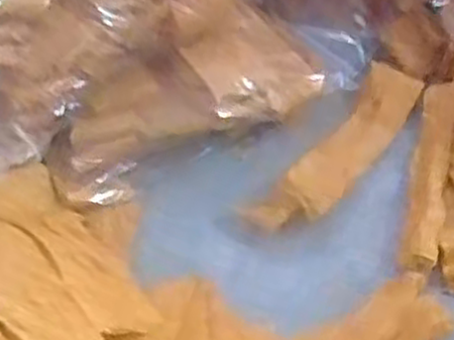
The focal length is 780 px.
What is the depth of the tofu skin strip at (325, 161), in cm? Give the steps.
Endpoints: (408, 74), (268, 233)
True size ≈ 26.7 cm
Apparent size = √((408 - 268)² + (233 - 74)²) = 212 px
Distance = focal length × true size / apparent size = 780 × 26.7 / 212 = 98.2 cm
